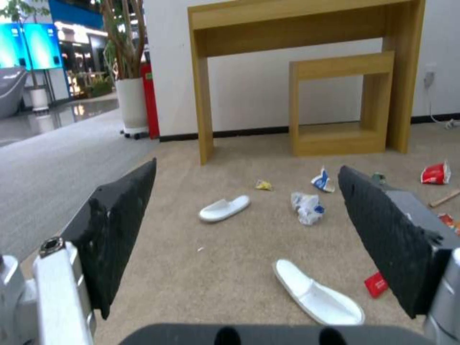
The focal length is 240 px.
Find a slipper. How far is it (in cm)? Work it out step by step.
Position in the image: (329, 307)
Edge pixels: (306, 313), (323, 285)
Size in the image = √((323 − 306)² + (313 − 285)²) = 33 px
Physical size ≈ 8.2 cm
Distance from the camera = focal length × physical size / size in the image = 240 × 8.2 / 33 = 59.6 cm
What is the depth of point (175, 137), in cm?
217.6
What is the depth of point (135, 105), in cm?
233.0
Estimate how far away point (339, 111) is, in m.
1.978
